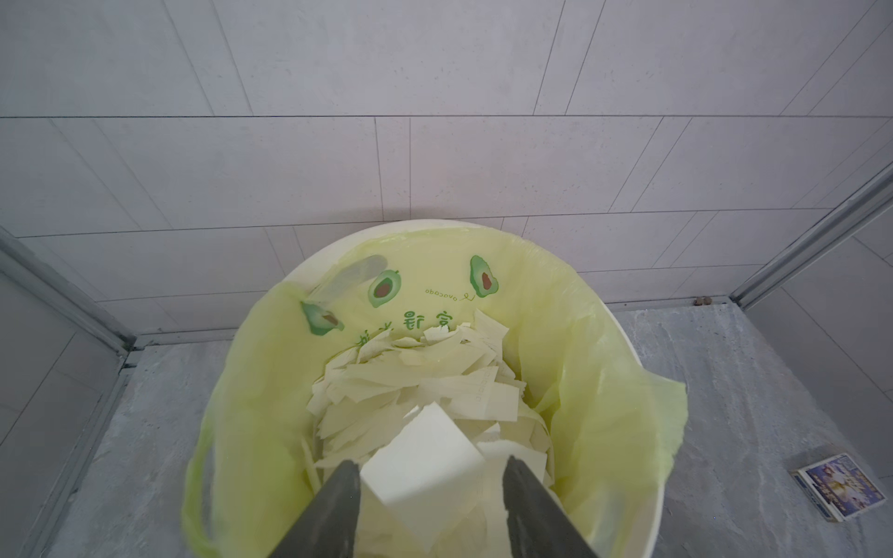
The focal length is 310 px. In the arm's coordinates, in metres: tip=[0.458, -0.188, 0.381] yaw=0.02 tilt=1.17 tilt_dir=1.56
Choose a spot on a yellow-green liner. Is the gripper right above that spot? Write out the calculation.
Yellow-green liner: pixel (579, 338)
Where the gripper would land: (412, 546)
Gap right in the picture ≈ 0.113 m
Gap up in the picture ≈ 0.099 m
Picture right, in the arm's axes = (cos(yaw), sin(yaw)) = (cos(0.02), sin(0.02)) = (1.000, 0.020)
Picture up, in the arm's axes = (-sin(yaw), cos(yaw)) = (-0.020, 1.000)
Move = gap right · picture right + gap up · picture up = 0.113 · (1.000, 0.020) + 0.099 · (-0.020, 1.000) = (0.111, 0.101) m
Goal = tip + move = (0.458, -0.188) + (0.111, 0.101) = (0.569, -0.087) m
Length of the move = √(0.111² + 0.101²) = 0.150 m
Lined up (within 0.02 m)? 0.150 ≥ 0.02, so no
